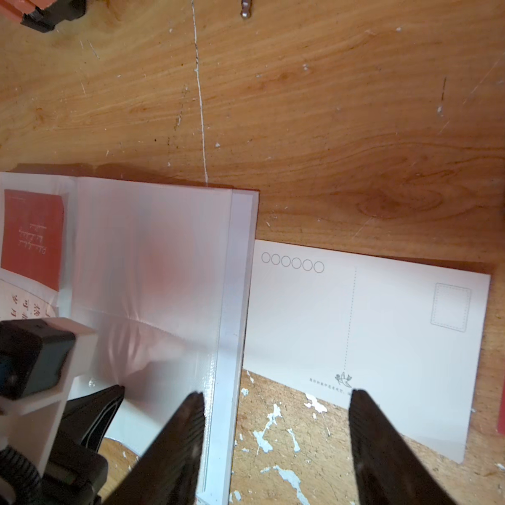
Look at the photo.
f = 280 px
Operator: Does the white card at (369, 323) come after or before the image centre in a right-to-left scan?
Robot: before
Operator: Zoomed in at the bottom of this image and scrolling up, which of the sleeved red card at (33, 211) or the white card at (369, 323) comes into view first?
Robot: the white card
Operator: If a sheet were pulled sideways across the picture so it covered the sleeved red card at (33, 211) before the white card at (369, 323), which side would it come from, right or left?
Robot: left
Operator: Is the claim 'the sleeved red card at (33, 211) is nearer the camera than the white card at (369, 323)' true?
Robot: no
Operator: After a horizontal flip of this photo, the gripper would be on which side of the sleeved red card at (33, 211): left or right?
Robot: left
